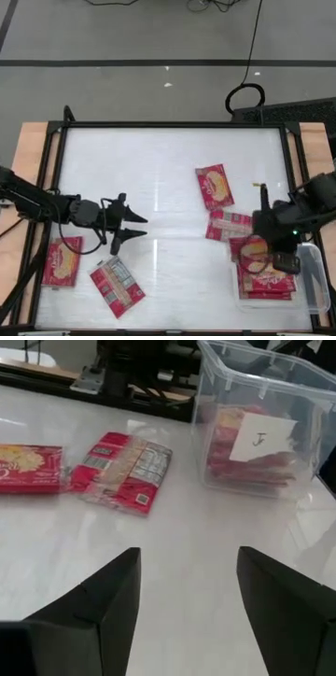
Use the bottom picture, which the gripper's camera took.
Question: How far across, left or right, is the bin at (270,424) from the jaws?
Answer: 11.2 cm to the right

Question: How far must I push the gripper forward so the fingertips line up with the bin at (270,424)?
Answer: 25.6 cm

